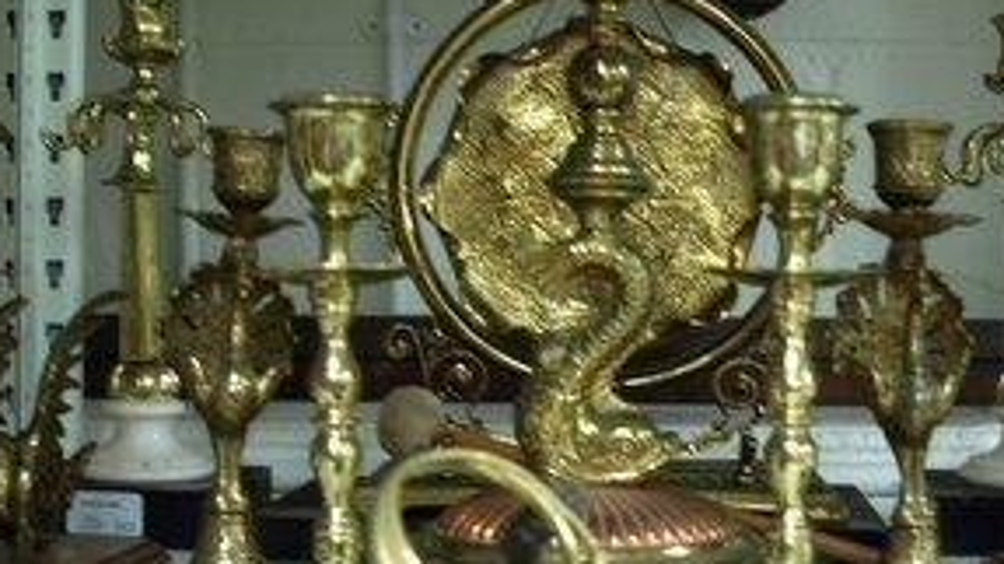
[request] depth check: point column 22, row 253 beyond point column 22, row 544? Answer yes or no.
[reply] yes
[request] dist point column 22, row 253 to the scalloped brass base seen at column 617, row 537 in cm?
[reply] around 40.6 cm
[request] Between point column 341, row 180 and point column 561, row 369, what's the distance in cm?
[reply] around 13.5 cm
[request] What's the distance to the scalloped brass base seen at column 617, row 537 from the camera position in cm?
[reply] around 94.4 cm
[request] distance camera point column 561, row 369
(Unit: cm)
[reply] around 98.9 cm
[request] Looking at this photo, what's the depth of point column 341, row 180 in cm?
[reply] around 90.4 cm
